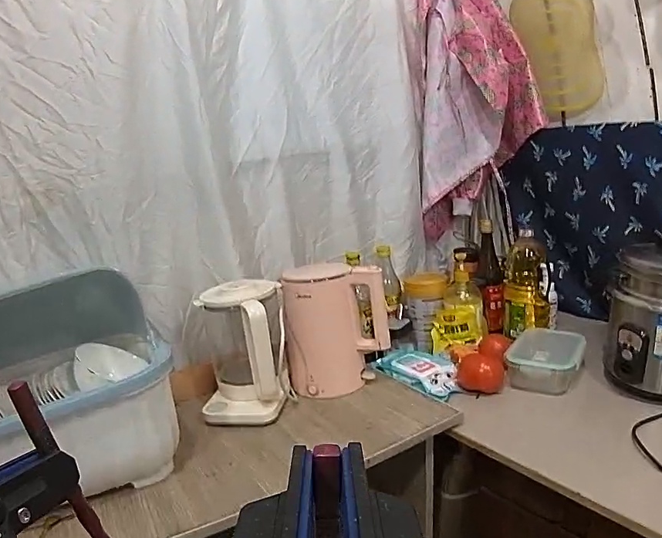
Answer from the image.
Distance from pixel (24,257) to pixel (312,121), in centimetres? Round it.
66 centimetres
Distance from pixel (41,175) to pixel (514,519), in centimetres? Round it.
111 centimetres
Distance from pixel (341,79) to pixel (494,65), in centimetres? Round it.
40 centimetres
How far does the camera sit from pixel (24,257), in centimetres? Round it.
73 centimetres
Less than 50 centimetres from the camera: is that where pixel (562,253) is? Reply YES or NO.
NO
